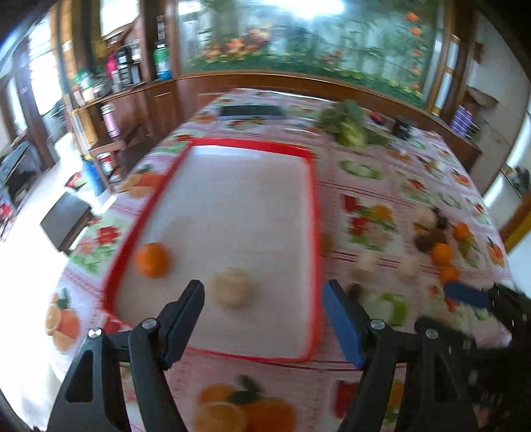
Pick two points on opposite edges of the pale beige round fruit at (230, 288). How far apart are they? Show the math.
Physical size ≈ 3.5 cm
Edges: (219, 304), (243, 271)
Size in the image = √((243 − 219)² + (304 − 271)²) = 41 px
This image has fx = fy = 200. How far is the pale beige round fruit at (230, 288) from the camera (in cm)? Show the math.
Distance = focal length × physical size / size in the image = 200 × 3.5 / 41 = 17.1 cm
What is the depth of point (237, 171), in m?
0.301
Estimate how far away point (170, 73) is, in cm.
97.5
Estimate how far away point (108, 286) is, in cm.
15.7
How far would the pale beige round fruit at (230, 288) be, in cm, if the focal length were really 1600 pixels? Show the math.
Distance = focal length × physical size / size in the image = 1600 × 3.5 / 41 = 136.6 cm
